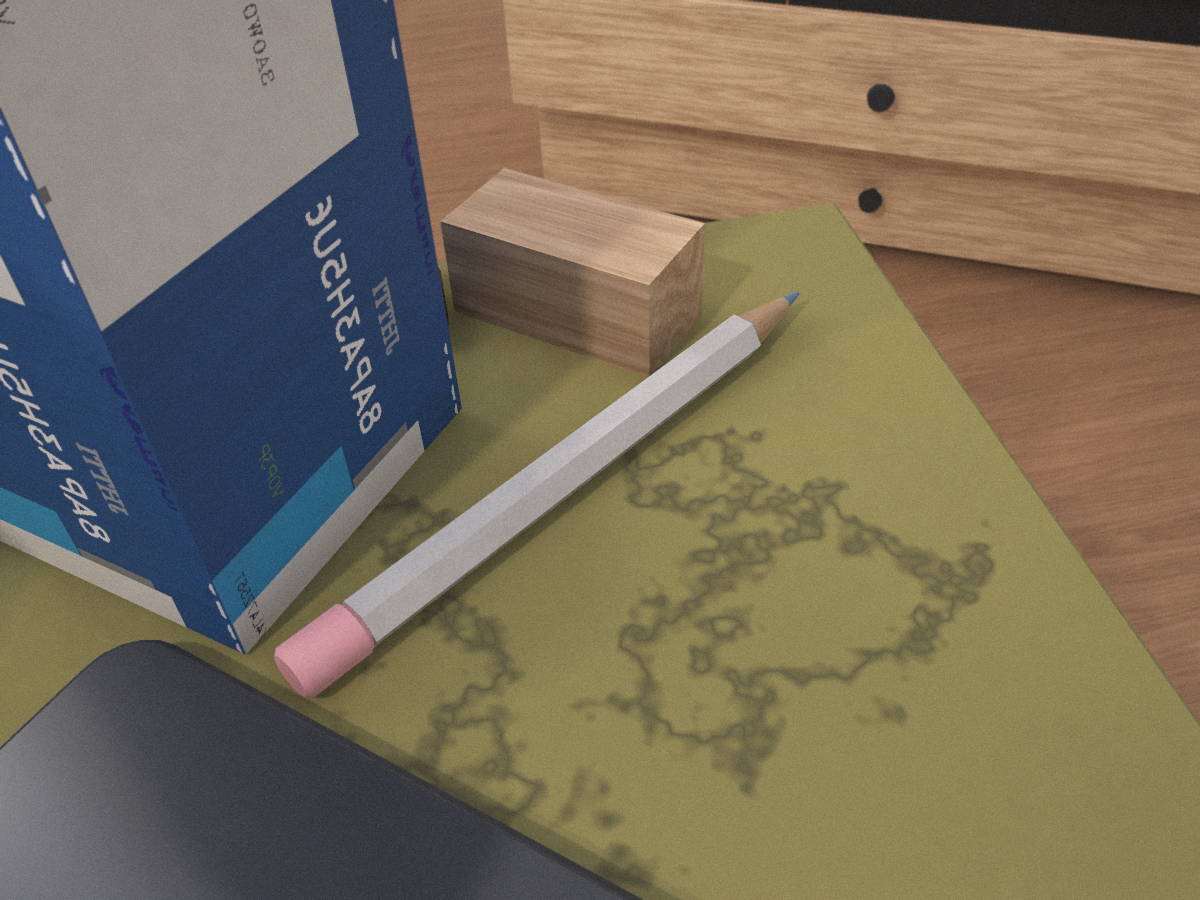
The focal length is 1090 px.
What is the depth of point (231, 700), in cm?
18.0
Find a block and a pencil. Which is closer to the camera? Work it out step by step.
Block: pixel (576, 269), depth ≈ 23.7 cm
Pencil: pixel (515, 506), depth ≈ 20.7 cm
Compare the depths: 20.7 < 23.7
Closer to the camera: pencil
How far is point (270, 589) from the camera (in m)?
0.196
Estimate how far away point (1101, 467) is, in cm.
105.2
